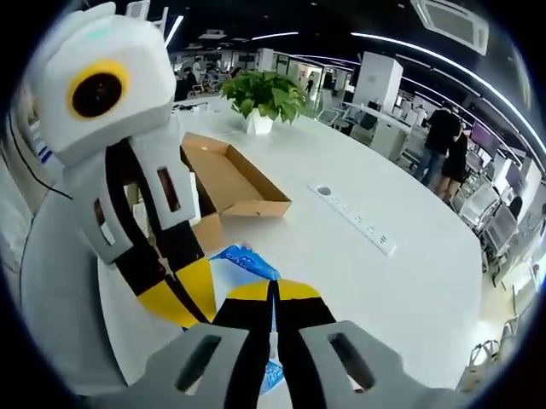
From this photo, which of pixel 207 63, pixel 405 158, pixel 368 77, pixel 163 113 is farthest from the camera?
pixel 207 63

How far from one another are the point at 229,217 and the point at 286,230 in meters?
0.12

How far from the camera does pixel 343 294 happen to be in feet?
0.88

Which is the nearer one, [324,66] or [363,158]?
[363,158]

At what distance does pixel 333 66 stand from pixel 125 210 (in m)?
7.04

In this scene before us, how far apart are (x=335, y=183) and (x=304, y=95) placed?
0.42m

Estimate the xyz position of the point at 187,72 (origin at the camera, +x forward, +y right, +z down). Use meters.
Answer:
(4.106, -2.709, -4.061)

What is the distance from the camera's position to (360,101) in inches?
167.49

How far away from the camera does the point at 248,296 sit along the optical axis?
0.08 m

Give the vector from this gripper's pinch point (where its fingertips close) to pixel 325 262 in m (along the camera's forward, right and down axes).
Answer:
(0.191, 0.088, 0.060)

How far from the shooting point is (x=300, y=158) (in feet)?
2.06

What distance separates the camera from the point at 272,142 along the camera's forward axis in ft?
2.32

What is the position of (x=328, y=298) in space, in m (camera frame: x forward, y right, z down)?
(0.262, 0.093, 0.165)

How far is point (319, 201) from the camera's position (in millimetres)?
455

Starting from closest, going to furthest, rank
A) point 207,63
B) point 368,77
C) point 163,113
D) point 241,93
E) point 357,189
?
1. point 163,113
2. point 357,189
3. point 241,93
4. point 368,77
5. point 207,63

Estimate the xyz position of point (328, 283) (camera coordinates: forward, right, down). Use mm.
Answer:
(284, 97, 145)

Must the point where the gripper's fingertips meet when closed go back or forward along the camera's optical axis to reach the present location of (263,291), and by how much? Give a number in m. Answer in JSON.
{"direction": "back", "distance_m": 0.039}

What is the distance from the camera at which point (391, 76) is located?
10.579 feet

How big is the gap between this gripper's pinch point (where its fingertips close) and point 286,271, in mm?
184

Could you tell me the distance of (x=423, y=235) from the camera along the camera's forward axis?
15.65 inches

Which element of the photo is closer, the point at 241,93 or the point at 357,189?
the point at 357,189

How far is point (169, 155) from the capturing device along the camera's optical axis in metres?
0.09

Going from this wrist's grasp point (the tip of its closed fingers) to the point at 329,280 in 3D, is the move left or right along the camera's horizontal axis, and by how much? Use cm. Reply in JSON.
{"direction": "right", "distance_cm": 9.0}

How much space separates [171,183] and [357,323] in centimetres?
32.2

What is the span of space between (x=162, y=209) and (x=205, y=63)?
7089mm

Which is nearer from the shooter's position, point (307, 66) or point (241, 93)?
point (241, 93)

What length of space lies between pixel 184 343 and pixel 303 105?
847 mm
